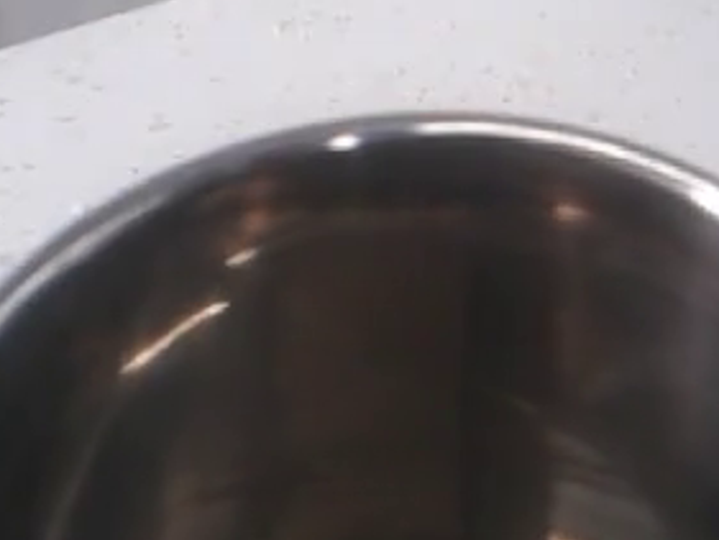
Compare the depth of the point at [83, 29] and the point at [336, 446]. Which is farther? the point at [83, 29]
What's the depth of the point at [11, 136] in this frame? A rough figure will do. 321 mm
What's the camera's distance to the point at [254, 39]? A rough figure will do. 353 mm
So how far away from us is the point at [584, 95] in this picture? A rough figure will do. 326 mm
